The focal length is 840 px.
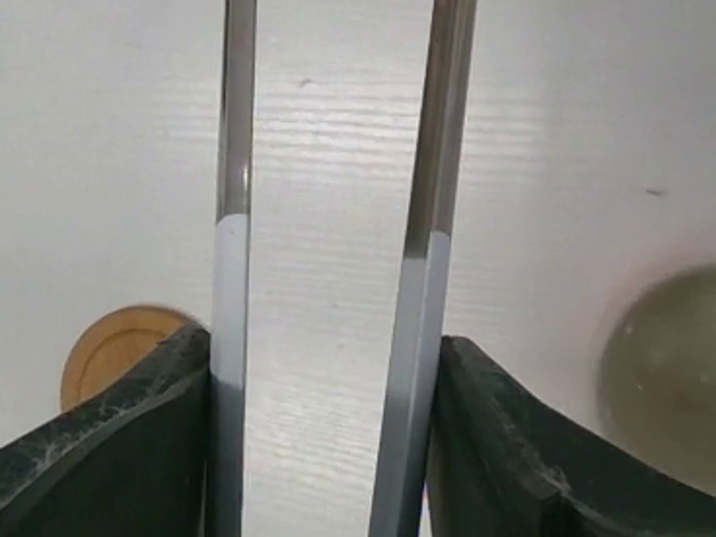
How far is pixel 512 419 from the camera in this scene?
0.327ft

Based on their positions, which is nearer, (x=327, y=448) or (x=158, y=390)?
(x=158, y=390)

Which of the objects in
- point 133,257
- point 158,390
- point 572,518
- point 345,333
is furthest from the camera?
point 133,257

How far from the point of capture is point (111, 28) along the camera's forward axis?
0.395 m

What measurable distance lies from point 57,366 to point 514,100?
0.830 feet

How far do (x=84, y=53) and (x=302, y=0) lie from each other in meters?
0.112

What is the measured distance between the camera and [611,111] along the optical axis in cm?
34.1

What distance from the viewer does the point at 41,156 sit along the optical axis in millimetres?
409

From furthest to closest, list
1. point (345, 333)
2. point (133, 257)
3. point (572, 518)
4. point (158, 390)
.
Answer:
1. point (133, 257)
2. point (345, 333)
3. point (158, 390)
4. point (572, 518)

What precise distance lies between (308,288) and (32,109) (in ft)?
0.549

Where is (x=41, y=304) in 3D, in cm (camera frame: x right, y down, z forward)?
(-15.7, 1.8, 41.3)

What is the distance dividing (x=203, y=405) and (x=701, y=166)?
27.1cm

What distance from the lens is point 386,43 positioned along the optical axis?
0.363m

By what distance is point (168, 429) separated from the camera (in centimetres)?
10.3

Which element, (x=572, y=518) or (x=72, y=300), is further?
(x=72, y=300)

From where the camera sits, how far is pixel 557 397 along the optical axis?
354mm

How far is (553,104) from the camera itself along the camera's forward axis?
0.347 meters

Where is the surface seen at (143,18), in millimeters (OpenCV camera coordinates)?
(-102, -119, 391)

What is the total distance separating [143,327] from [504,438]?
322mm

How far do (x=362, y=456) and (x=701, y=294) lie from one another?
182 mm

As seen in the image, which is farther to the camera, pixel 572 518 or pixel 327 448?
pixel 327 448

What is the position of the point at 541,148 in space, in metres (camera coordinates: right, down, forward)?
(0.076, -0.050, 0.349)

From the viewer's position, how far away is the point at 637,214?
0.341 m
